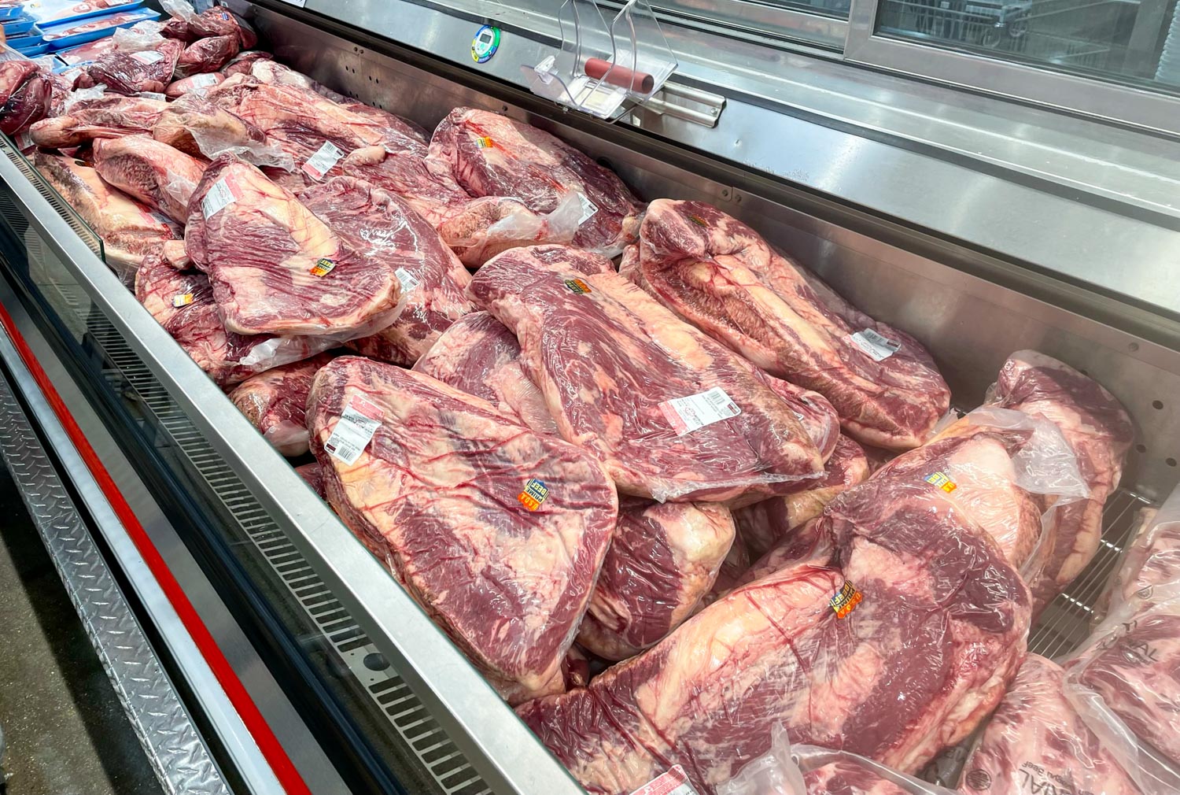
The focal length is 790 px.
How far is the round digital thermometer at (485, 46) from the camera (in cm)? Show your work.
Edges: (492, 25), (477, 63)
Physical size ≈ 15.1 cm
Size in the image = √((492 − 477)² + (63 − 25)²) = 41 px
Distance from the camera = focal length × physical size ÷ size in the image = 790 × 15.1 ÷ 41 = 291.0 cm
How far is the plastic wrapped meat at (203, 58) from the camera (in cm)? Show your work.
Edges: (177, 61), (240, 48)
Physical size ≈ 32.5 cm
Size in the image = √((240 − 177)² + (61 − 48)²) = 64 px
Distance from the camera = focal length × physical size ÷ size in the image = 790 × 32.5 ÷ 64 = 401.2 cm
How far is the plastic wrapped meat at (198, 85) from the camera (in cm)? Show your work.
Edges: (166, 89), (224, 79)
Physical size ≈ 28.7 cm
Size in the image = √((224 − 166)² + (89 − 79)²) = 59 px
Distance from the camera = focal length × physical size ÷ size in the image = 790 × 28.7 ÷ 59 = 384.3 cm
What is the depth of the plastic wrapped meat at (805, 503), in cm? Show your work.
Edges: (741, 539), (863, 450)
Physical size ≈ 35.0 cm
Size in the image = √((863 − 741)² + (539 − 450)²) = 151 px
Distance from the camera = focal length × physical size ÷ size in the image = 790 × 35.0 ÷ 151 = 183.1 cm
